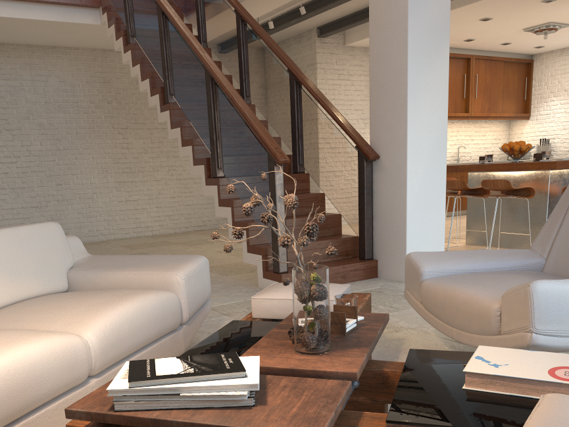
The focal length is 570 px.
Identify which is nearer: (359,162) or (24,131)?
(359,162)

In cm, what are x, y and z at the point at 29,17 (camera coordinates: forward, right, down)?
(732, -306, -231)

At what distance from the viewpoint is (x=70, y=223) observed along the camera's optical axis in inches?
352

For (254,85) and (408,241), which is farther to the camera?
(254,85)

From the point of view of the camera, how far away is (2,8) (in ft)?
23.5

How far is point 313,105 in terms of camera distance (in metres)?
5.62

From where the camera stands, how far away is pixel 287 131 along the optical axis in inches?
237

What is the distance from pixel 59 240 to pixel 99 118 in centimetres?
642

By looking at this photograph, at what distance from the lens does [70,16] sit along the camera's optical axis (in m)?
7.58

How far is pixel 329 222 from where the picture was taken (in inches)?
212

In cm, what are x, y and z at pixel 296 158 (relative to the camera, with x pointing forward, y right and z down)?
(585, 12, -52)

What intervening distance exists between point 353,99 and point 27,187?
528 cm

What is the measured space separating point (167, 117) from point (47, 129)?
344cm

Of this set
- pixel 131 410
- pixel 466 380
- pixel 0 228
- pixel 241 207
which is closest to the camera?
pixel 131 410

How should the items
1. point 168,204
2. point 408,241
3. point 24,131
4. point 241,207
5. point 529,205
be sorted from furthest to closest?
point 168,204 → point 24,131 → point 529,205 → point 241,207 → point 408,241

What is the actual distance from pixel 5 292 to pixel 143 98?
23.8 ft

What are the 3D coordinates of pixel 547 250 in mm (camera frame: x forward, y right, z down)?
(2901, 1311, 187)

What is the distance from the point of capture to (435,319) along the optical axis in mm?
2690

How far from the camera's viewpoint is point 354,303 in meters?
2.17

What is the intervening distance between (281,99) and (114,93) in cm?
418

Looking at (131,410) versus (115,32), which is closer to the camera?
(131,410)

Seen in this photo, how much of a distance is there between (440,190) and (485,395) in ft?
11.7

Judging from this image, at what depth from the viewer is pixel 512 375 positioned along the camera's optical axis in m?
1.51
